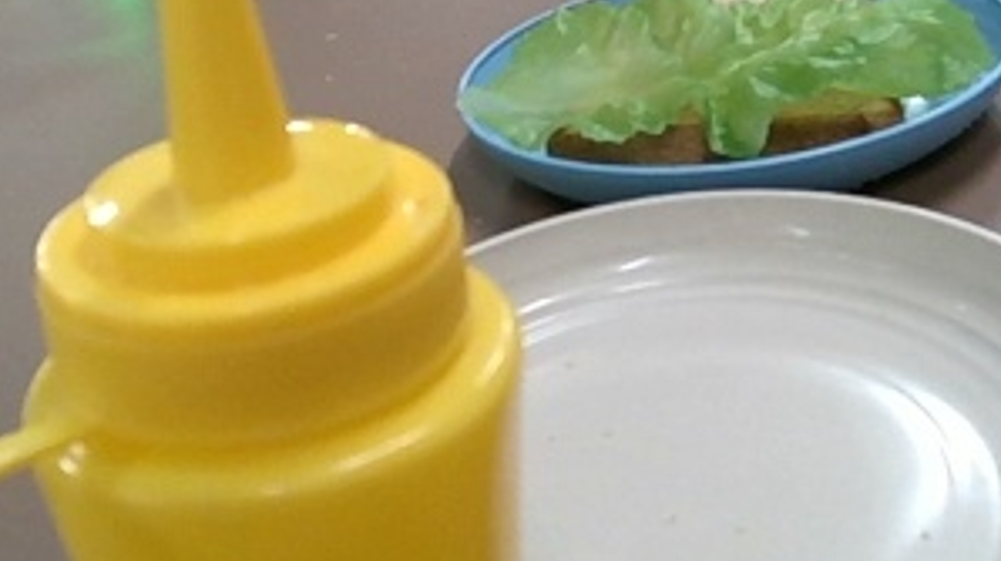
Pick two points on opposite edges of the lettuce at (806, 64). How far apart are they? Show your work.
Real size ≈ 15.5 cm
Opposite edges: (513, 55), (983, 71)
Size in the image = √((983 − 513)² + (71 − 55)²) = 470 px
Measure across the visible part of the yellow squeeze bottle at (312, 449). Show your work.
Real size ≈ 3.5 cm
Opposite edges: (65, 452), (509, 448)
Size in the image = √((509 − 65)² + (452 − 448)²) = 444 px
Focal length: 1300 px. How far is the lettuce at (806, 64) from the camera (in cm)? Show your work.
Depth = focal length × real size / size in the image = 1300 × 15.5 / 470 = 42.9 cm
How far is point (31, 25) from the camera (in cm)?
78.0
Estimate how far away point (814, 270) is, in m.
0.348
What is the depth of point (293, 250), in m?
0.095
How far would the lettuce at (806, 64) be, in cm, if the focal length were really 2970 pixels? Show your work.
Depth = focal length × real size / size in the image = 2970 × 15.5 / 470 = 97.9 cm
